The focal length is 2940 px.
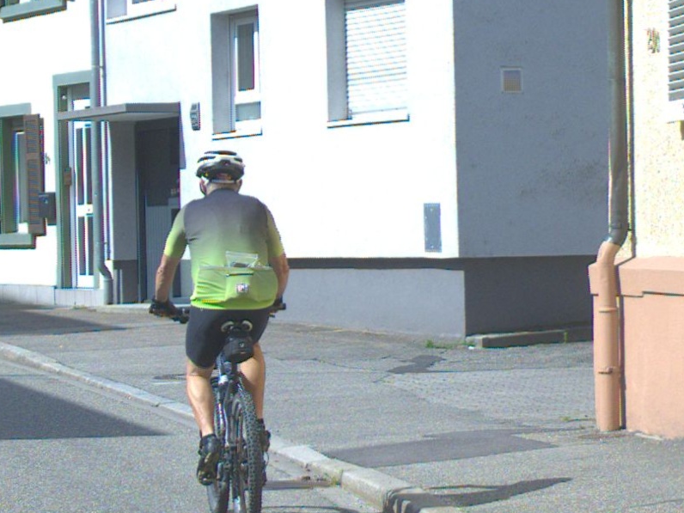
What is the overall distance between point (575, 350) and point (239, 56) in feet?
23.4

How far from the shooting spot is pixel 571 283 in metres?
28.2

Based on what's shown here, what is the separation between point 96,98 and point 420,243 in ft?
31.7

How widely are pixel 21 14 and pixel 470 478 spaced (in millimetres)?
25343

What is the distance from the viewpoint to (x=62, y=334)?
31007mm

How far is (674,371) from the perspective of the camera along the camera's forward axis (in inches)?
634

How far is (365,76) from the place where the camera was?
99.2ft

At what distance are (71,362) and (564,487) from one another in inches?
527

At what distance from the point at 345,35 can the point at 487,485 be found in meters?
16.0

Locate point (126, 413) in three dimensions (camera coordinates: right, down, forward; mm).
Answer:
(-1546, 1122, 21149)

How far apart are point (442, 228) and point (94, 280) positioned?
996 cm

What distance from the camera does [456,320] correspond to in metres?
28.5

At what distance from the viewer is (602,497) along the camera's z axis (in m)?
13.6

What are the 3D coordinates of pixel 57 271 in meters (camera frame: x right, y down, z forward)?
(-3.73, 0.19, 38.43)

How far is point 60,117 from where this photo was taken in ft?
125

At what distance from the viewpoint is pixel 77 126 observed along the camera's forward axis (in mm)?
37705

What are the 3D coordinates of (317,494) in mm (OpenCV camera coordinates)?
(-131, 1252, 15617)

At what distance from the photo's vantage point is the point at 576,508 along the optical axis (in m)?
13.4
